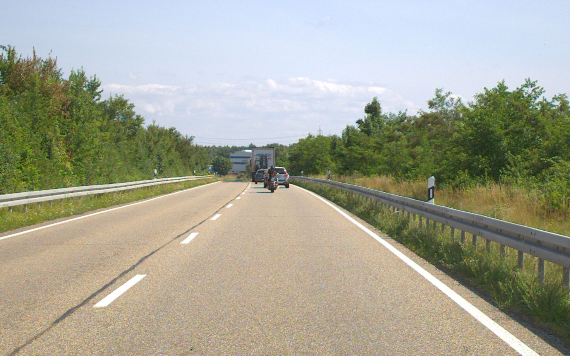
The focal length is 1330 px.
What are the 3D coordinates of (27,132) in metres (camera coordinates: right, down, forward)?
(-9.86, -1.73, 50.97)

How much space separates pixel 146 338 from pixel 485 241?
9786 millimetres

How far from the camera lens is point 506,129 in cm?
5373

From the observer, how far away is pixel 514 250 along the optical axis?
57.3 ft

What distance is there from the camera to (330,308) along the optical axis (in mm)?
13799

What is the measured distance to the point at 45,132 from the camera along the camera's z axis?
53155 mm

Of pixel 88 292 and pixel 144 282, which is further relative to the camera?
pixel 144 282

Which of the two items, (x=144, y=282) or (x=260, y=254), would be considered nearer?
(x=144, y=282)

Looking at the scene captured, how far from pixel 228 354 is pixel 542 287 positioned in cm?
481

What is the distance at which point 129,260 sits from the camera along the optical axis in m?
20.8

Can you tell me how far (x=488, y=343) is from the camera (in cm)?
1116

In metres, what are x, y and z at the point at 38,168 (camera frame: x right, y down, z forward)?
(-9.49, -0.38, 51.32)

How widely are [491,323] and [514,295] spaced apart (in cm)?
172

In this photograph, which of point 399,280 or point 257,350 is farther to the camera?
point 399,280

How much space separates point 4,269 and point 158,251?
4111mm

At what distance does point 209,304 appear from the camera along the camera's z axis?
1422cm

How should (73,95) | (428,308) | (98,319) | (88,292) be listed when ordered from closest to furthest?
(98,319), (428,308), (88,292), (73,95)

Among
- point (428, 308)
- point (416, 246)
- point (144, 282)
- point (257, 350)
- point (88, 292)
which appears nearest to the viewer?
point (257, 350)

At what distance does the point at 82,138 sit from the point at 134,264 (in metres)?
44.3

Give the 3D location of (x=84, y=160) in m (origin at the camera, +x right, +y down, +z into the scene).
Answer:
(-9.32, -0.84, 61.87)

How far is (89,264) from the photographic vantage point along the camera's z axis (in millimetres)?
19936

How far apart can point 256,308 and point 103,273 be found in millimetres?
5047

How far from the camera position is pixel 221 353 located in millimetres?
10611
